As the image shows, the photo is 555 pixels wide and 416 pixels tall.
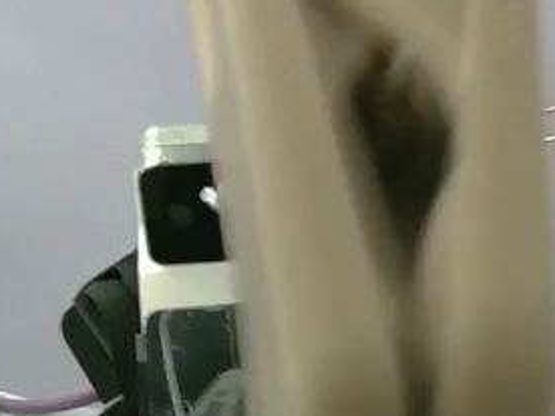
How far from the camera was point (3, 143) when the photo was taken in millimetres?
799

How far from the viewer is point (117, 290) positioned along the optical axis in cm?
34.7

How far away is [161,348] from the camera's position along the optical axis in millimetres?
276

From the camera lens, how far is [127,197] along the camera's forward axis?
0.79 m

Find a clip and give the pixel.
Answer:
(350, 163)

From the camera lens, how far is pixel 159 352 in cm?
27.6

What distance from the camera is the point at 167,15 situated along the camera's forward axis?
0.77 m
